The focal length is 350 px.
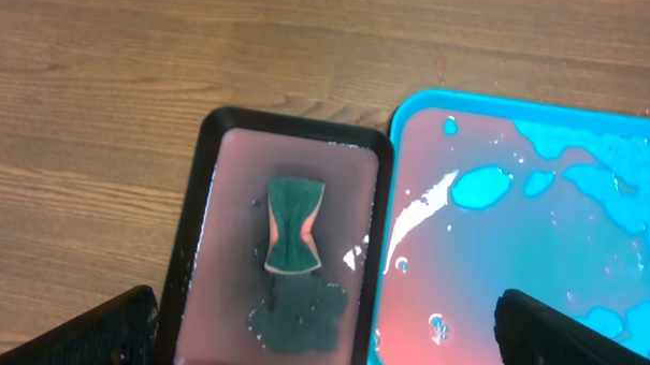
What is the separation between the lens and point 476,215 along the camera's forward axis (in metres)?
0.35

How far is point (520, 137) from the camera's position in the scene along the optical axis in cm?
36.9

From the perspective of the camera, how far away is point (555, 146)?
366 mm

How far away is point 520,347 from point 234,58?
0.39 m

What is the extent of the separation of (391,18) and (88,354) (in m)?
0.42

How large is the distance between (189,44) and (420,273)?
13.99 inches

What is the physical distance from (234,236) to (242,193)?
0.145ft

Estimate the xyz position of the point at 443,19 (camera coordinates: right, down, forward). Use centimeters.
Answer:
(13.6, -18.7, 39.8)

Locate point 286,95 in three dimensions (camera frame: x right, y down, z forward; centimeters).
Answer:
(-4.3, -9.6, 38.4)

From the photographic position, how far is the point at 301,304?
0.34 meters

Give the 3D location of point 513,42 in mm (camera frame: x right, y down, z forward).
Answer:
(213, -159, 392)

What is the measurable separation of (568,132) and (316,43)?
0.29 m

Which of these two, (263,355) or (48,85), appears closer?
(263,355)

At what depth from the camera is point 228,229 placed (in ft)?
1.17

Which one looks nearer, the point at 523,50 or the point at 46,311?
the point at 46,311

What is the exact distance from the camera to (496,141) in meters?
0.37

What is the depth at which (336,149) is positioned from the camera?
0.37m

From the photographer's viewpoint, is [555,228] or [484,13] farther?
[484,13]

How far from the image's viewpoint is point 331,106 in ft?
1.25

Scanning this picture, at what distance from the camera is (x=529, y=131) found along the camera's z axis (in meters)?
0.37

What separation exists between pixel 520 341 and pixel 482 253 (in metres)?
0.29
